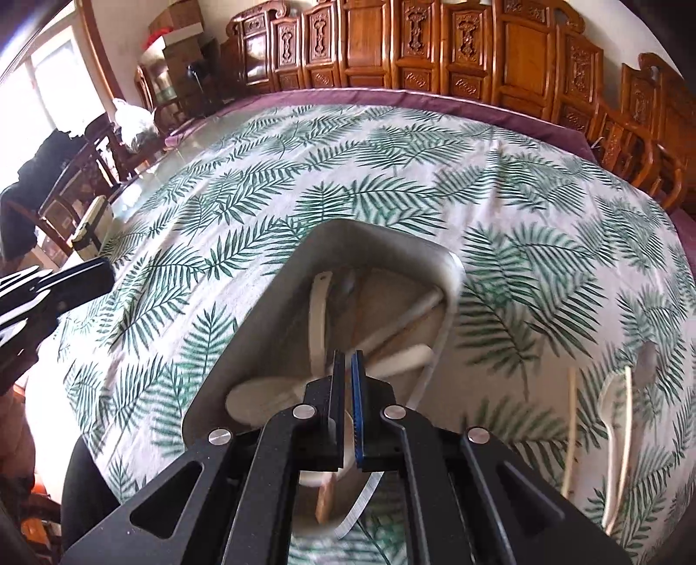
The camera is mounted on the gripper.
> please estimate depth for the point at (380, 428)
Write numbers in words.
Eight centimetres
> Camera-to-point at (508, 411) range? Write numbers in words.
Sixteen centimetres
> Say the depth of the point at (179, 222). Write numbers in words.
Thirty-five centimetres
> Using depth, how far is the point at (436, 423) from the point at (380, 428)? Write numbers in words.
Twelve centimetres
> What's the depth of the point at (436, 423) in this frame? Write numbers in words.
Seventeen centimetres
